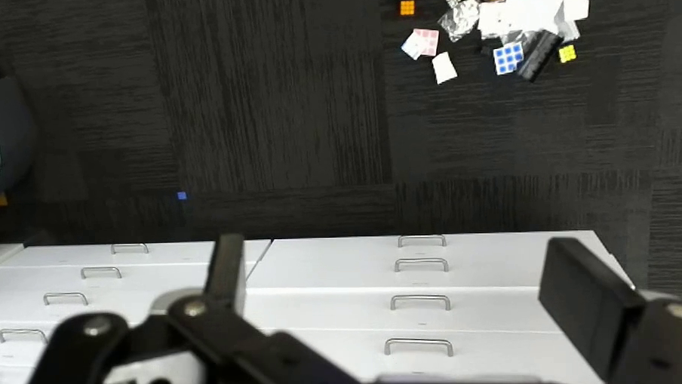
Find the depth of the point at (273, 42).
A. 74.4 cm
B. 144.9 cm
B
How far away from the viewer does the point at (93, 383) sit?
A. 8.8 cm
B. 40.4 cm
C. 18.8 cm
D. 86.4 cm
A
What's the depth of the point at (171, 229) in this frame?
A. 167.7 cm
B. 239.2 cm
A
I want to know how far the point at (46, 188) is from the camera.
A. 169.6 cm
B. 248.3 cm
A
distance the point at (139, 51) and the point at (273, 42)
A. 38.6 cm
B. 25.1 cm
A
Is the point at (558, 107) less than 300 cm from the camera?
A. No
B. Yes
B
